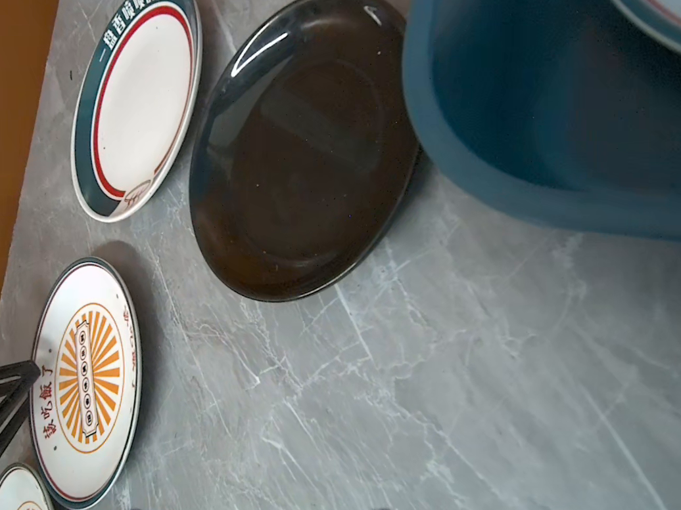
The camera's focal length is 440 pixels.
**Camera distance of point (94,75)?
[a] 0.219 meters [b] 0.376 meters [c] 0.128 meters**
b

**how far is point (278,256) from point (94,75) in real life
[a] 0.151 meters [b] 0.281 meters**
b

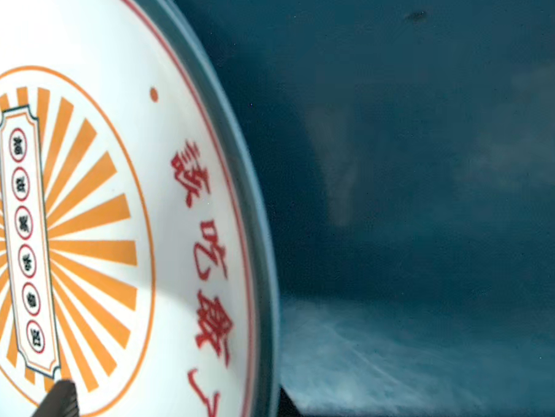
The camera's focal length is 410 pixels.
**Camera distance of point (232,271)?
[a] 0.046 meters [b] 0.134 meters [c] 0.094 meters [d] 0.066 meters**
c

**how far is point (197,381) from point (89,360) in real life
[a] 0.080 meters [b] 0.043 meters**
b

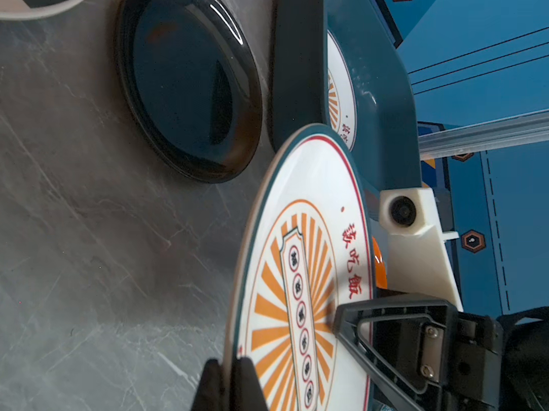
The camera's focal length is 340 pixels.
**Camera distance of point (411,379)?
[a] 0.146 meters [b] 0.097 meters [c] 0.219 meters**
c

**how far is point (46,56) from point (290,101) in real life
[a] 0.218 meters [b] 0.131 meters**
a

